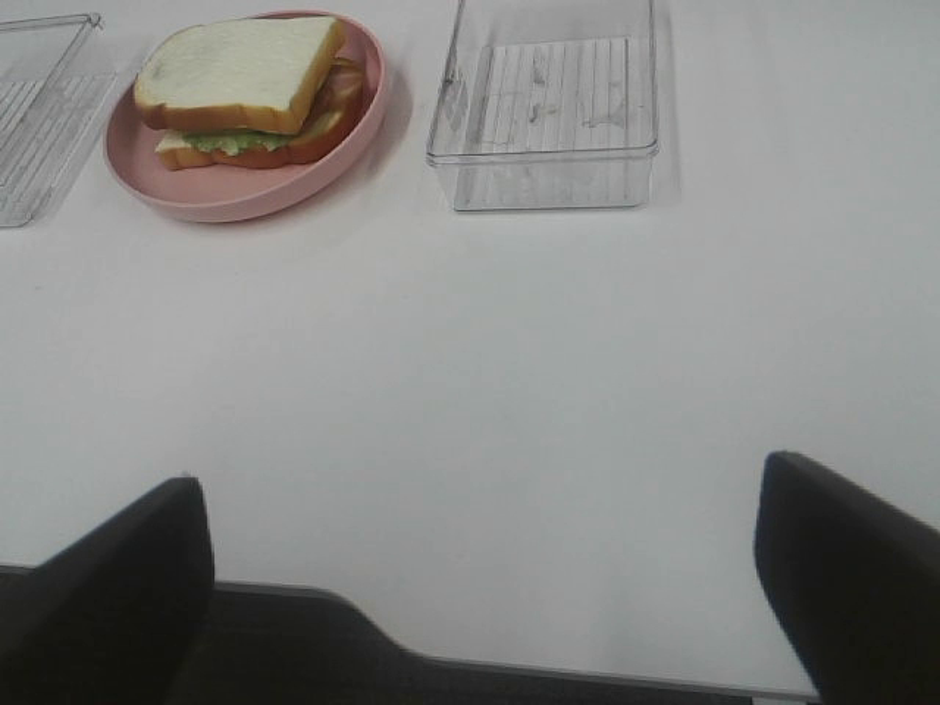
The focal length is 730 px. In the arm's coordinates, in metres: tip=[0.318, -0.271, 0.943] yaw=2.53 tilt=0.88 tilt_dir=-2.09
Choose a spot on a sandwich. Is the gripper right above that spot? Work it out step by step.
Sandwich: at (243, 91)
Spot straight below the gripper: (512, 654)
Error right in the picture ≈ -0.165 m
Error up in the picture ≈ 0.342 m
Picture right, in the arm's axes = (cos(yaw), sin(yaw)) = (cos(2.53), sin(2.53)) = (-0.819, 0.574)
Picture up, in the arm's axes = (-sin(yaw), cos(yaw)) = (-0.574, -0.819)
Move = error right * picture right + error up * picture up = -0.165 * (-0.819, 0.574) + 0.342 * (-0.574, -0.819) = (-0.061, -0.375) m
New position = tip + move = (0.318, -0.271) + (-0.061, -0.375) = (0.257, -0.646) m
Distance to move = sqrt((-0.061)^2 + (-0.375)^2) = 0.380 m
Lined up (within 0.02 m)? 0.380 >= 0.02, so no
